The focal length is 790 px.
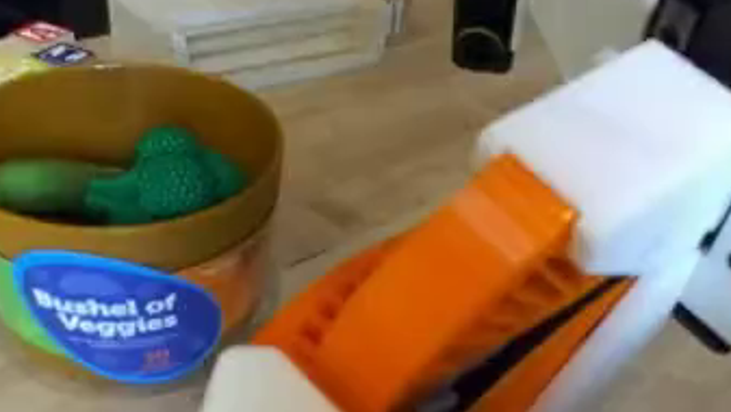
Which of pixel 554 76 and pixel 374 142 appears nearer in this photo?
pixel 374 142

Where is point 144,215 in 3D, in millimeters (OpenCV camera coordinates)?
(-88, 4, 325)

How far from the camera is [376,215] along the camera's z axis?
19.41 inches

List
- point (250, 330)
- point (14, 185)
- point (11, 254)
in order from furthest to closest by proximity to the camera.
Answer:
1. point (250, 330)
2. point (14, 185)
3. point (11, 254)

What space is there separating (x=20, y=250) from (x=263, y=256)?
0.330ft

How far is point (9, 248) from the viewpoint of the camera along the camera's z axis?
305mm

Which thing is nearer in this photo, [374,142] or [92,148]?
[92,148]

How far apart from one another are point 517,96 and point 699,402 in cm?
33.5

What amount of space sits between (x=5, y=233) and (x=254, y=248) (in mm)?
96

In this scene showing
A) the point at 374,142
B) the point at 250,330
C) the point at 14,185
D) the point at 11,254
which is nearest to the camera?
the point at 11,254

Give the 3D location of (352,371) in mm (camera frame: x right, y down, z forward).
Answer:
(-2, 28, 130)

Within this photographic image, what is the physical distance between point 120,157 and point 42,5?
1.250 meters

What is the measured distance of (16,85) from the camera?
1.242 ft

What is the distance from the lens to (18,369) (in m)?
0.364

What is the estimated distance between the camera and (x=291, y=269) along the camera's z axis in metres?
0.439

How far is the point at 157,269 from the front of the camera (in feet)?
1.016

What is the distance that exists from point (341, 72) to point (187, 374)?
35.8 centimetres

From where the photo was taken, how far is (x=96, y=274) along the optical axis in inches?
11.96

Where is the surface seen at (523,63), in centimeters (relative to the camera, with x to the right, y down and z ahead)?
(14.4, -12.8, 71.6)

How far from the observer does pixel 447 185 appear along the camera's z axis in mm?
531

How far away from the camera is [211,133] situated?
0.411 metres

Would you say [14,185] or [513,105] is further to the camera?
[513,105]

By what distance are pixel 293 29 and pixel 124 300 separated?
36.5cm
